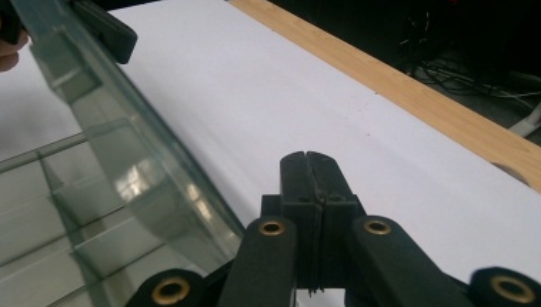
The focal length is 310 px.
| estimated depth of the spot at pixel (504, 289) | 2.1in |
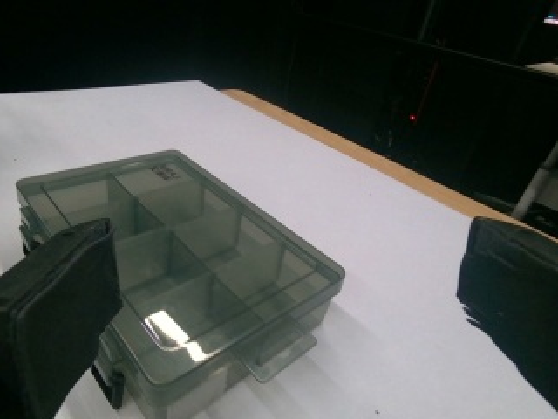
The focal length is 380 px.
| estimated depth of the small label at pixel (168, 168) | 13.2in |
